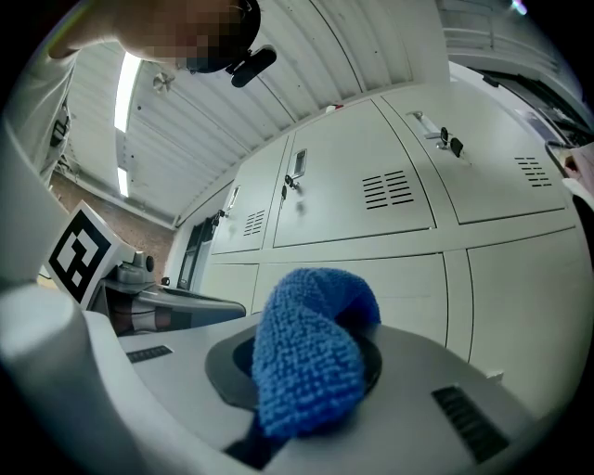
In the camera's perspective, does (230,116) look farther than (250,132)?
No

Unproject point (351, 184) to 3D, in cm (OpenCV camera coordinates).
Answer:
(9.0, -8.9, 22.1)

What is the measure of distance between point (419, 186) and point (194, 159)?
267.4cm

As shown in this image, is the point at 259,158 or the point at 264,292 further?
the point at 259,158

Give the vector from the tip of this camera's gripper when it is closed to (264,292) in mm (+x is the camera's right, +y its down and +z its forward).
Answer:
(-54, 48, 132)

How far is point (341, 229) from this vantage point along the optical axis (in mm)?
202

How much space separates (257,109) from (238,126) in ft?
1.142

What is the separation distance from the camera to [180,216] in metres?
3.445

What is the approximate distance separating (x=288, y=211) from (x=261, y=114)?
1651 mm

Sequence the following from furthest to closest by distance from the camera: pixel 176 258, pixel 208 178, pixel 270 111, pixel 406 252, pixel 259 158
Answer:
pixel 176 258, pixel 208 178, pixel 270 111, pixel 259 158, pixel 406 252

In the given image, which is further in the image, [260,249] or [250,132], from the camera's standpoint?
[250,132]

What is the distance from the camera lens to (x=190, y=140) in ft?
4.695

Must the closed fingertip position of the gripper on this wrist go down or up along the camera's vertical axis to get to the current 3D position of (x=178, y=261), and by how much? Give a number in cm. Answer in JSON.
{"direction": "down", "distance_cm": 57.6}

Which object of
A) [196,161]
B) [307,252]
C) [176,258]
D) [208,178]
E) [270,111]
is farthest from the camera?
[176,258]

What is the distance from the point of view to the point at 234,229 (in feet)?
1.270

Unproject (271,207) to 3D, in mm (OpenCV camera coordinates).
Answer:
(-62, -69, 322)

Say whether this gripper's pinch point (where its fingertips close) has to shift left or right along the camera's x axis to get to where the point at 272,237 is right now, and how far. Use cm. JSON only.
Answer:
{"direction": "left", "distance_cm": 4.5}

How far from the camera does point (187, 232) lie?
10.929ft

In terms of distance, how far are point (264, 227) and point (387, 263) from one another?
0.802ft

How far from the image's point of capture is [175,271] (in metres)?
2.812

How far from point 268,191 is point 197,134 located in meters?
2.028

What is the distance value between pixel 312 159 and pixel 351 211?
18.7cm

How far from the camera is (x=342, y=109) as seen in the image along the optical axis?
33.2 centimetres

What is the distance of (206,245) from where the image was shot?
262.1 cm

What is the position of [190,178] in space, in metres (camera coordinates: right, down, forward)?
(-2.013, -1.093, 2.143)

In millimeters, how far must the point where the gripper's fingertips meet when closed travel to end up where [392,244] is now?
139

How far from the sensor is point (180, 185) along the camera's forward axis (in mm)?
2260
